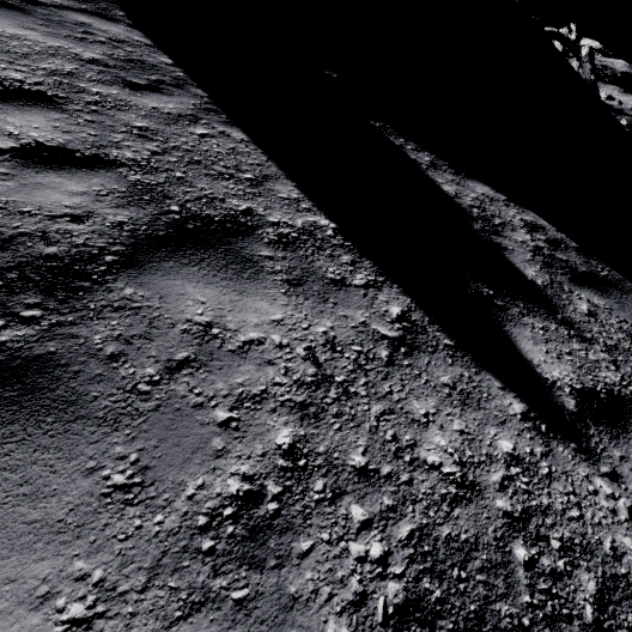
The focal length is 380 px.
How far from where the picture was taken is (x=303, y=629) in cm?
123

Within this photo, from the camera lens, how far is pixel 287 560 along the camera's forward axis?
135 centimetres

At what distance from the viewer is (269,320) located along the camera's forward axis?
7.20 feet

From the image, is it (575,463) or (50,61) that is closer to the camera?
(575,463)

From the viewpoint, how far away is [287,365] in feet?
6.54

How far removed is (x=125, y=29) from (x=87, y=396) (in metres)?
6.50

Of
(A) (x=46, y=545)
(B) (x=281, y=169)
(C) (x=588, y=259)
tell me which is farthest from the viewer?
(C) (x=588, y=259)

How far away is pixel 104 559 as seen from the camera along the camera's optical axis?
1.20 m

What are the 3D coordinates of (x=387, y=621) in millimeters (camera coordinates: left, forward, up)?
(-244, 1317, -1041)

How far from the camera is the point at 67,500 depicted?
128 centimetres

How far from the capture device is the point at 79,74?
151 inches

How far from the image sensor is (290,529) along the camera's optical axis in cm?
143

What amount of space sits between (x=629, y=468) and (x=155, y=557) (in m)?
2.57

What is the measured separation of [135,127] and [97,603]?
3.51m

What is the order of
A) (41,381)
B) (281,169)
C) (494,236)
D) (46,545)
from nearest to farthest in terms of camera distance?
(46,545), (41,381), (281,169), (494,236)

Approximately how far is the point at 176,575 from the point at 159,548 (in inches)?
3.9

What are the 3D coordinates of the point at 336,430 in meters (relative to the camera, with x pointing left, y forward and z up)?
(-0.10, 1.81, -0.54)

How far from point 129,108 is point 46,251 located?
7.66 ft

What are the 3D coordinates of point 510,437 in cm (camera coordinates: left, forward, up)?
(-108, 213, -68)

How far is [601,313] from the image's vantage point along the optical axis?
3.78m

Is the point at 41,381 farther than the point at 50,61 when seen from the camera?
No

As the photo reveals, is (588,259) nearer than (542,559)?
No

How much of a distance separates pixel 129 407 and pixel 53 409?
261 mm
